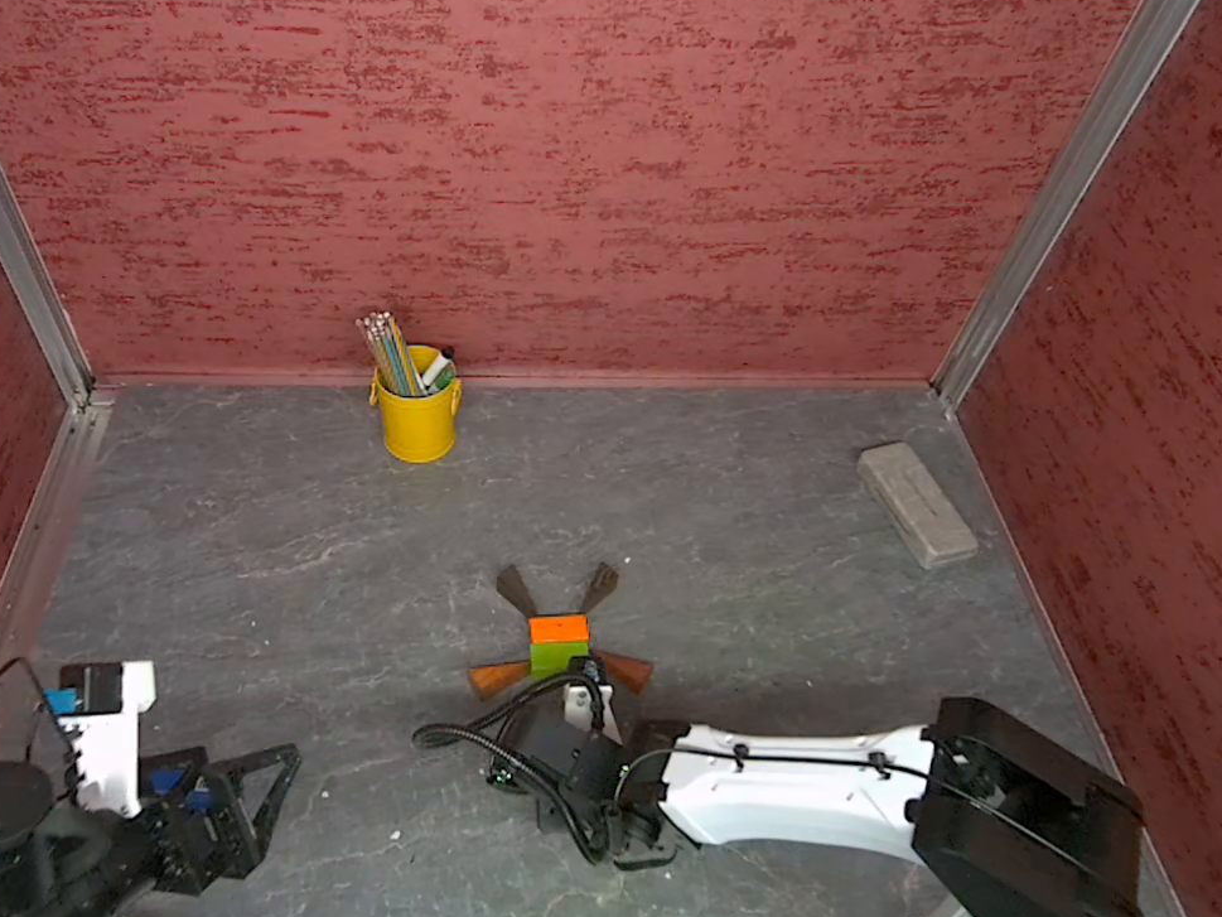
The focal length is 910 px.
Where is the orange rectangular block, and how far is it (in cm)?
(544, 628), 97.0 cm
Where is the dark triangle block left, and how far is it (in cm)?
(511, 582), 101.3 cm
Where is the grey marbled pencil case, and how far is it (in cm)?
(906, 491), 108.6 cm
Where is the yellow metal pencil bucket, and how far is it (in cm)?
(419, 429), 111.9 cm
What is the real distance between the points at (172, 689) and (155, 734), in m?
0.05
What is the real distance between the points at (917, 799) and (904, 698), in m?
0.53
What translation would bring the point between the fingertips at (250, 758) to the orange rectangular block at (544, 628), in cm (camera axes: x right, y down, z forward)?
23.0, -3.3, 33.2
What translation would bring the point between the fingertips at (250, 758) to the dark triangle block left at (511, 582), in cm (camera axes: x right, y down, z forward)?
19.7, -7.7, 37.6
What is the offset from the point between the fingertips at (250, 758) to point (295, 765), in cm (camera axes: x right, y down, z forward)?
3.8, -0.6, -3.2
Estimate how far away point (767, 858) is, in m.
0.85
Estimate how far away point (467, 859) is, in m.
0.85
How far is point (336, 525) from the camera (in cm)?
108.5
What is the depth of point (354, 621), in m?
1.01
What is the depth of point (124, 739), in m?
0.55
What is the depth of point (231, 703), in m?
0.95
